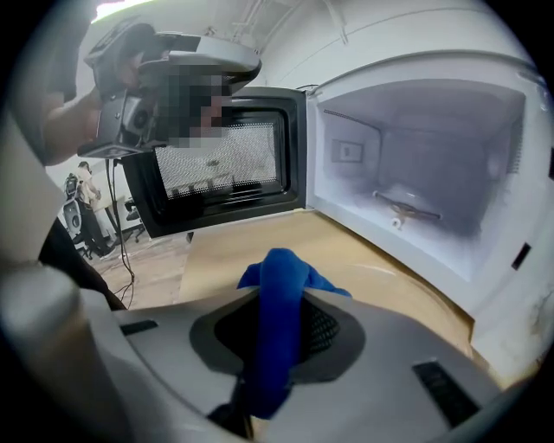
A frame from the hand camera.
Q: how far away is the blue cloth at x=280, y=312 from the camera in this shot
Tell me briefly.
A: 3.2 inches, roughly.
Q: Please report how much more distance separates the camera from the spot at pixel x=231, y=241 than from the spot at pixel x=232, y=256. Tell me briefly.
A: 1.2 inches.
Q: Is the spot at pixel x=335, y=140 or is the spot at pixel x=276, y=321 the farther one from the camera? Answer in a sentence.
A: The spot at pixel x=335, y=140 is more distant.
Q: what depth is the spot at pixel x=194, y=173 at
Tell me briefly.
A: 8.1 inches, roughly.
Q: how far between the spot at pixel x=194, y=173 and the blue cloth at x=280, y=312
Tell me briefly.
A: Estimated: 9.9 inches.
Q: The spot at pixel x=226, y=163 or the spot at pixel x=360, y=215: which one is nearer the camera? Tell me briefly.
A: The spot at pixel x=360, y=215.
